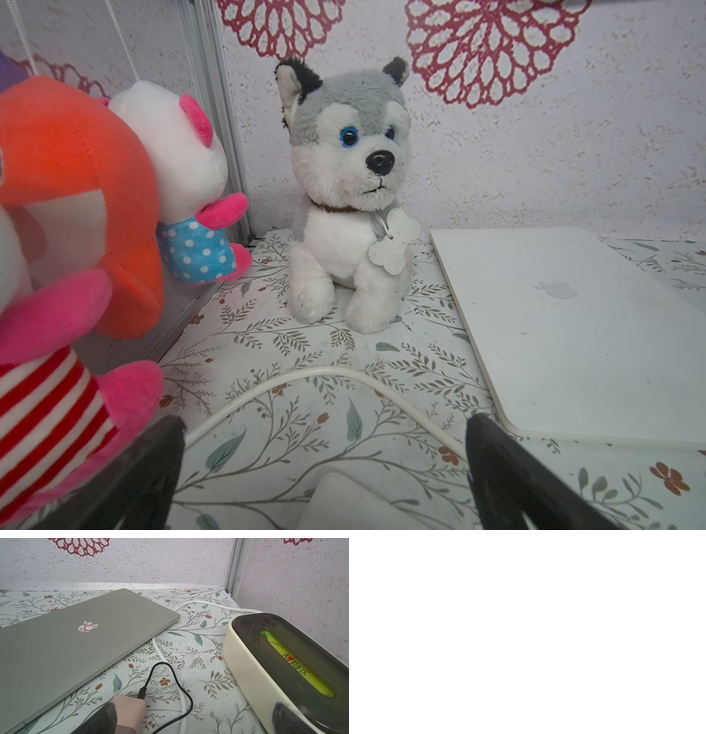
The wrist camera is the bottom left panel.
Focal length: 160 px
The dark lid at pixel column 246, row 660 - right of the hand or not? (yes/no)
Yes.
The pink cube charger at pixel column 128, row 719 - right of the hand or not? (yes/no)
No.
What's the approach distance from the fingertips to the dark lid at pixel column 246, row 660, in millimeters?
Close to 111 millimeters.
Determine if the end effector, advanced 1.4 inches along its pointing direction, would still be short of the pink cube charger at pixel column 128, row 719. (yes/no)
Yes.
